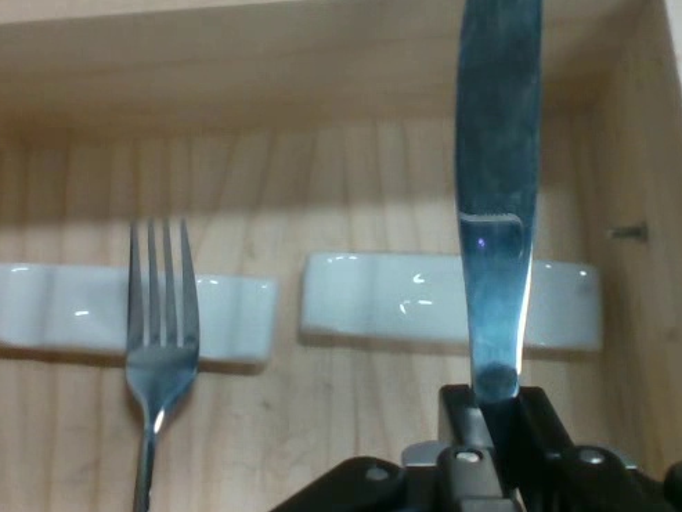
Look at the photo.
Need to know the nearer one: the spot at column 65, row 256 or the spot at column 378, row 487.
the spot at column 378, row 487
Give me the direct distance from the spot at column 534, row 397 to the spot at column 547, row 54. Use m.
about 0.178 m
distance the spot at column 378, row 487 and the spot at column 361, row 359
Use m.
about 0.196 m
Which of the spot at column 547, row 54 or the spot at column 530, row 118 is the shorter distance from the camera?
the spot at column 530, row 118
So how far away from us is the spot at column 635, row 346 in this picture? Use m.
about 0.302 m
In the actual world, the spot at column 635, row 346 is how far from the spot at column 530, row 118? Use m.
about 0.160 m
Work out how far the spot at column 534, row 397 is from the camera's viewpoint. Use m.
about 0.171 m
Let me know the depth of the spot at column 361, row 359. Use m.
about 0.325 m
